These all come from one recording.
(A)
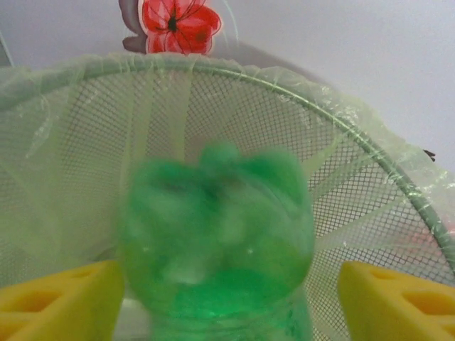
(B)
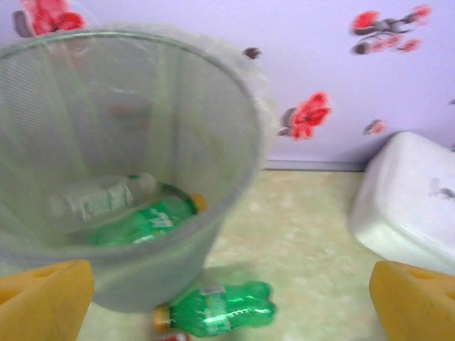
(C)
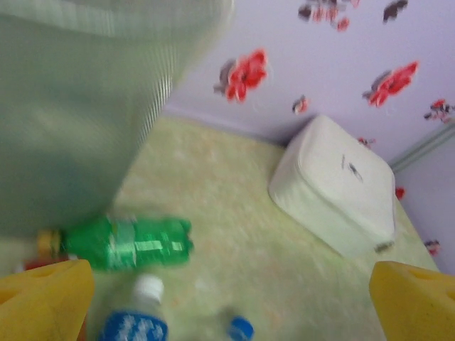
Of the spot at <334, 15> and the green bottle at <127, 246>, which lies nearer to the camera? The green bottle at <127, 246>.
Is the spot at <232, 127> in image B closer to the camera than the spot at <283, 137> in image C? Yes.
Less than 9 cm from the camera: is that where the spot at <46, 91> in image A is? No.
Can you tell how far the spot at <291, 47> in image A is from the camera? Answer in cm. 22.2 cm.
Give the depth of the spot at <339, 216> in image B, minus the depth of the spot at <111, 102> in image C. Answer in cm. 36.0 cm.
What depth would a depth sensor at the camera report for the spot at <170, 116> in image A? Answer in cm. 17.6 cm.
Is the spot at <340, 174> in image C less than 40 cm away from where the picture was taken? No.
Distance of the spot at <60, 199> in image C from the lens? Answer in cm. 26.7 cm.
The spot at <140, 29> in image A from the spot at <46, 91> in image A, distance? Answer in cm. 15.8 cm.
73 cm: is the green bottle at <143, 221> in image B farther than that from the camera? No.
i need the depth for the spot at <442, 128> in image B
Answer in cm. 58.9 cm.
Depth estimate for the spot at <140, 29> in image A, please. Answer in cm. 25.0 cm.
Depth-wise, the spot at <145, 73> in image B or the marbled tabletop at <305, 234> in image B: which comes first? The spot at <145, 73> in image B.
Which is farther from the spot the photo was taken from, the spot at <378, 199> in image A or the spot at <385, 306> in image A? The spot at <378, 199> in image A.
